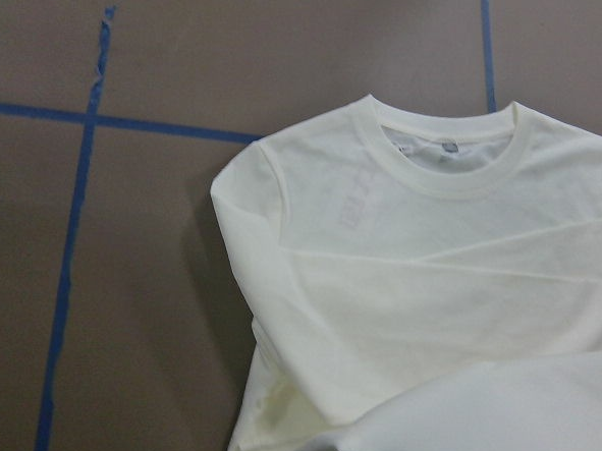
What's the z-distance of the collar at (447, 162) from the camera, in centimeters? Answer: 43.6 centimeters, roughly.
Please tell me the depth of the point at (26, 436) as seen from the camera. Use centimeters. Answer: Estimated at 34.6 centimeters.
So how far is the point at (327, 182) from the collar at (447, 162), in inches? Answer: The distance is about 4.5 inches.
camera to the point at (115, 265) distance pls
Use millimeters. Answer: I'd estimate 389 millimeters.
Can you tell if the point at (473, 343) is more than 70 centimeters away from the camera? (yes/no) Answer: no
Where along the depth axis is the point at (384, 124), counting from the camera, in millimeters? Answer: It's roughly 439 millimeters from the lens.
